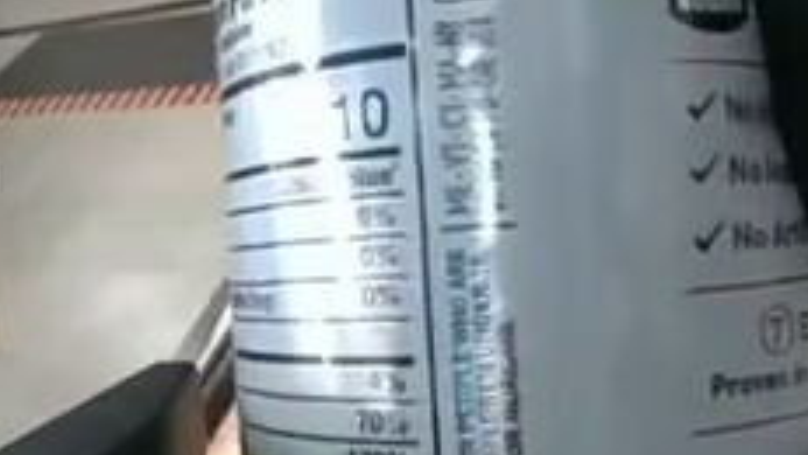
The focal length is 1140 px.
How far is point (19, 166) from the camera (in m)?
3.13
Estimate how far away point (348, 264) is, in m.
0.09
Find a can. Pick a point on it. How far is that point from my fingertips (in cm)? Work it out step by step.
Where the fingertips would meet: at (549, 415), depth ≈ 11.0 cm
Can: at (561, 414), depth ≈ 8.2 cm
Ahead = object depth − fingertip depth = 8.2 − 11.0 = -2.8 cm
Right of the fingertips ≈ -0.2 cm
Down from the fingertips ≈ -0.5 cm
Total distance = √(ahead² + right² + down²) = √((-2.8)² + (-0.2)² + (-0.5)²) = 2.9 cm
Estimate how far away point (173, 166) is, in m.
2.81
